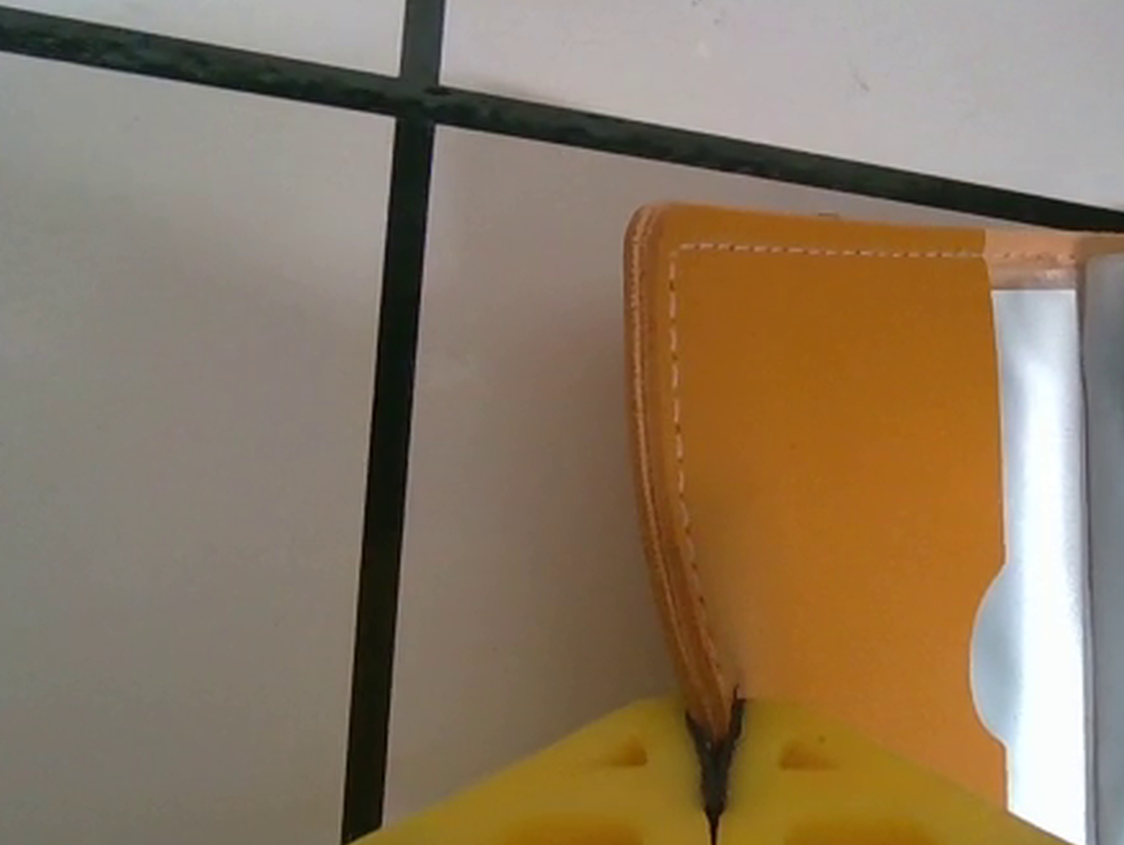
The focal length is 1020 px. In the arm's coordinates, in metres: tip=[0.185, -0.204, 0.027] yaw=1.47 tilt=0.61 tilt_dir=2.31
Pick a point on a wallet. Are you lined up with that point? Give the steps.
Wallet: pixel (907, 463)
Where the gripper would land if it went straight down: (632, 689)
Offset right in the picture ≈ 0.026 m
Offset up in the picture ≈ 0.026 m
Picture right, in the arm's axes = (cos(yaw), sin(yaw)) = (cos(1.47), sin(1.47)) = (0.101, 0.995)
Picture up, in the arm's axes = (-sin(yaw), cos(yaw)) = (-0.995, 0.101)
Move = offset right * picture right + offset up * picture up = 0.026 * (0.101, 0.995) + 0.026 * (-0.995, 0.101) = (-0.023, 0.028) m
Target = tip + move = (0.185, -0.204) + (-0.023, 0.028) = (0.162, -0.176) m
Distance to move = sqrt((-0.023)^2 + 0.028^2) = 0.036 m
Lined up (within 0.02 m)? 0.036 >= 0.02, so no
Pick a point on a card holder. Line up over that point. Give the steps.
Card holder: pixel (827, 484)
Where the gripper would land if it went straight down: (632, 689)
Offset right in the picture ≈ 0.016 m
Offset up in the picture ≈ 0.024 m
Picture right, in the arm's axes = (cos(yaw), sin(yaw)) = (cos(1.47), sin(1.47)) = (0.101, 0.995)
Picture up, in the arm's axes = (-sin(yaw), cos(yaw)) = (-0.995, 0.101)
Move = offset right * picture right + offset up * picture up = 0.016 * (0.101, 0.995) + 0.024 * (-0.995, 0.101) = (-0.022, 0.018) m
Target = tip + move = (0.185, -0.204) + (-0.022, 0.018) = (0.163, -0.186) m
Distance to move = sqrt((-0.022)^2 + 0.018^2) = 0.028 m
Lined up already (within 0.02 m)? 0.028 >= 0.02, so no
